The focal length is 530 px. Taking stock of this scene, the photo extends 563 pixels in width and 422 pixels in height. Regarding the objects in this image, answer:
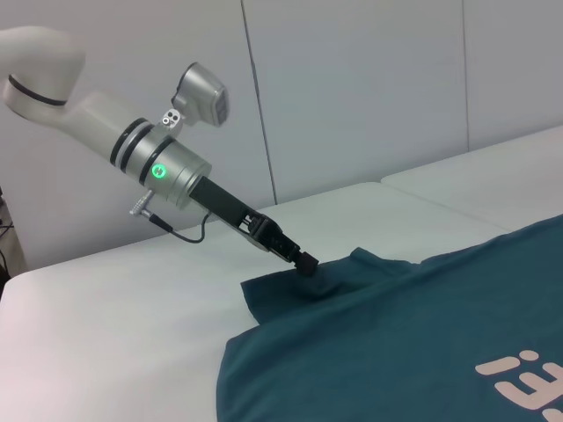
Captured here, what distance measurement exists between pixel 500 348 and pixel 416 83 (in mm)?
619

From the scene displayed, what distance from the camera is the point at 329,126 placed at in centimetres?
91.7

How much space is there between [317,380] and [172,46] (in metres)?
0.57

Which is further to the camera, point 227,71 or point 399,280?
point 227,71

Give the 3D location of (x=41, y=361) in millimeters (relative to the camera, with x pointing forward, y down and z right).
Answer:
(535, 149, -243)

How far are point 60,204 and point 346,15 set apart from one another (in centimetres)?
54.1

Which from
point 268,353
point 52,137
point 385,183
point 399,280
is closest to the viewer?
point 268,353

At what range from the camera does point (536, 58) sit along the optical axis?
1008 mm

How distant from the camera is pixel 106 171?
824mm

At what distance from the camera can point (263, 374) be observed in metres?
0.45

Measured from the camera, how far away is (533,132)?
1053 millimetres

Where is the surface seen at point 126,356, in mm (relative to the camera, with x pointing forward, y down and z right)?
(520, 140, -155)

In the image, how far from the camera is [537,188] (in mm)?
759

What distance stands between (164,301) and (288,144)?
38.7 centimetres

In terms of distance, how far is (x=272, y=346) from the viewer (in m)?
0.47

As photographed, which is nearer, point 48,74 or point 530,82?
point 48,74

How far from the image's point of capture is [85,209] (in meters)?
0.83

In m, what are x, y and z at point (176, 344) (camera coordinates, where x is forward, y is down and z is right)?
(0.525, 0.129, -0.108)

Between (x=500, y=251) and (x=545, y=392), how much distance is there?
0.754ft

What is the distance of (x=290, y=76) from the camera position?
873mm

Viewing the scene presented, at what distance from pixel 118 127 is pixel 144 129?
23 mm

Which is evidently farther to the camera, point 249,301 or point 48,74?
point 249,301

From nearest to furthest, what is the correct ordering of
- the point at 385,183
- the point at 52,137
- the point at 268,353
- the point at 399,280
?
the point at 268,353 < the point at 399,280 < the point at 52,137 < the point at 385,183
